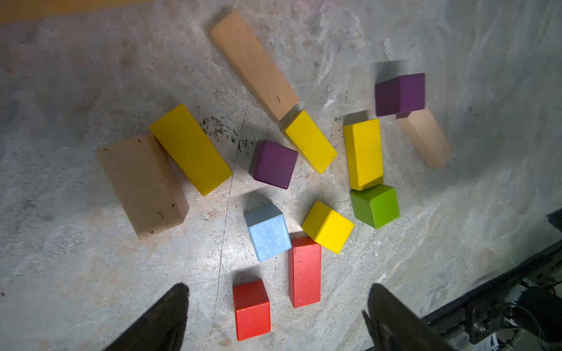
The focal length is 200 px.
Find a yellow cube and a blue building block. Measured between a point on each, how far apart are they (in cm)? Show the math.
Yellow cube: at (178, 132), depth: about 14.2 cm
Blue building block: at (266, 220), depth: about 15.5 cm
Offset in the image plane: about 8.8 cm
Depth offset = 15.5 - 14.2 = 1.3 cm
Total distance = sqrt(offset in the image plane^2 + depth offset^2) = sqrt(8.8^2 + 1.3^2) = 8.9 cm
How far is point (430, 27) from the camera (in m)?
0.206
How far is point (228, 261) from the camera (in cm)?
18.3
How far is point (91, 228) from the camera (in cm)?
14.8
